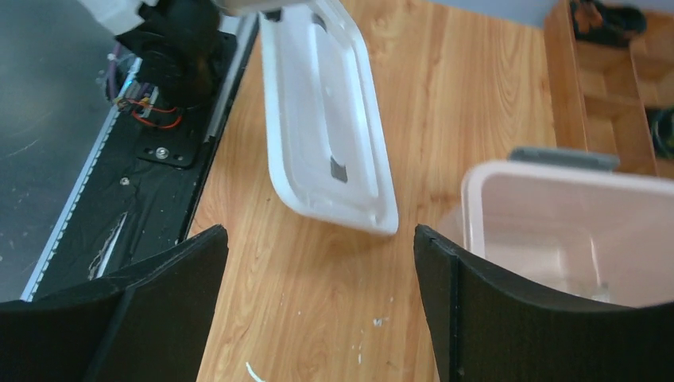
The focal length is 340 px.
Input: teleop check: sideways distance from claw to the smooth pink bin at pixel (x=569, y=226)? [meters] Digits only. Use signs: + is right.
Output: +0.265
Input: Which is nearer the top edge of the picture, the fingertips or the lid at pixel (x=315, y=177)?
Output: the lid at pixel (x=315, y=177)
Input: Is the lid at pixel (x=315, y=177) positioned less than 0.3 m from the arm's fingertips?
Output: yes
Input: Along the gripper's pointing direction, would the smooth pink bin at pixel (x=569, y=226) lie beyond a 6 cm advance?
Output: yes
